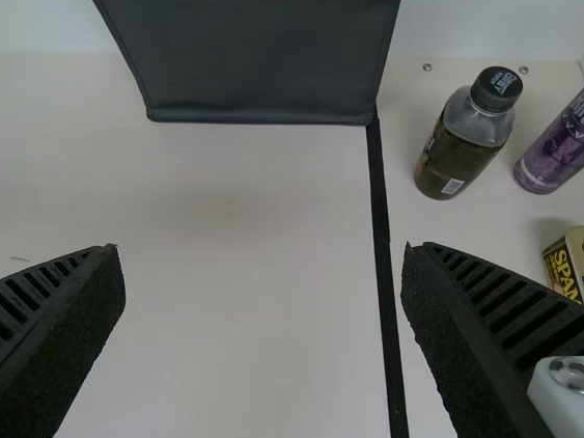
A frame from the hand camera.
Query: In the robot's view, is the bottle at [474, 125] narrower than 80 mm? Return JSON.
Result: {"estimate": true}
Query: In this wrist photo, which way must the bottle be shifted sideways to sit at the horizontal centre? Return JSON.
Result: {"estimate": "left"}
